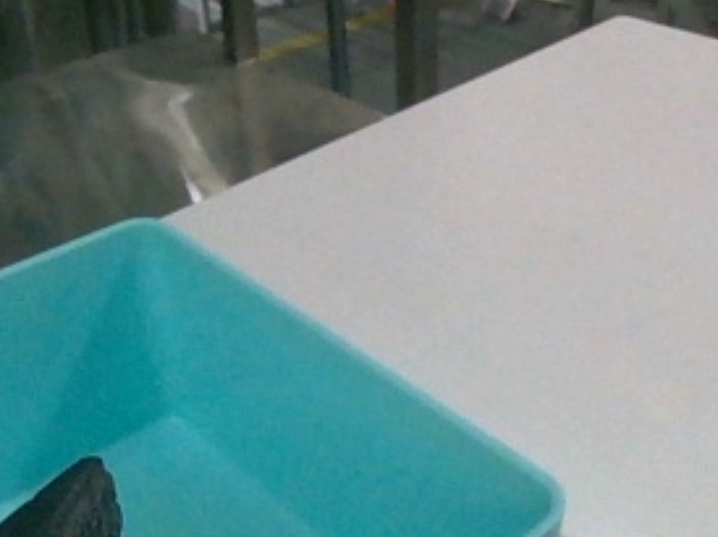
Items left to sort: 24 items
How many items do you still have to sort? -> 24 items
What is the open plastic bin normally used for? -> Holding or storing things
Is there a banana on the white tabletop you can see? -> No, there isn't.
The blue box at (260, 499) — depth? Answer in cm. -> It's roughly 45.5 cm from the lens.
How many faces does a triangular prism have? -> A triangular prism has five faces.
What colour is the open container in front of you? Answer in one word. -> Turquoise
